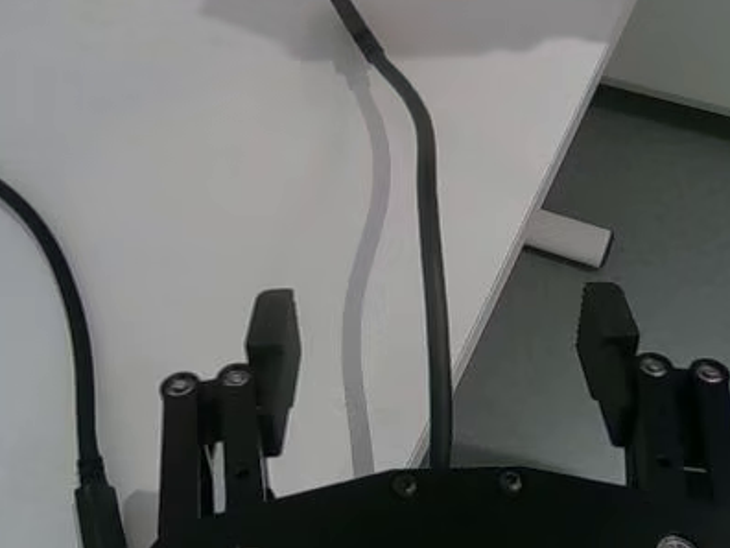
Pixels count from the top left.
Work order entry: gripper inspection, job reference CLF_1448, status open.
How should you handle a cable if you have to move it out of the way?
I should grip it gently and move it slowly, without pulling hard on it or bending it sharply.

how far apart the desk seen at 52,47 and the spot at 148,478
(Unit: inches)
6.8

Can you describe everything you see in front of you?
I see a white surface with a straight edge running diagonally on the right, and a grey floor beyond it. Two black cables curve through the view, one at the far left and one near the middle, which casts a faint shadow. The two dark jaws of my gripper are open at the bottom, and a white piece sticks out from under the surface on the right.

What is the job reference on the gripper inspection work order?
The job reference is CLF_1448.

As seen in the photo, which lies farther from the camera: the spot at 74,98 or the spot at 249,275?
spot at 74,98

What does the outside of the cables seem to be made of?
It looks like black rubber or flexible plastic.

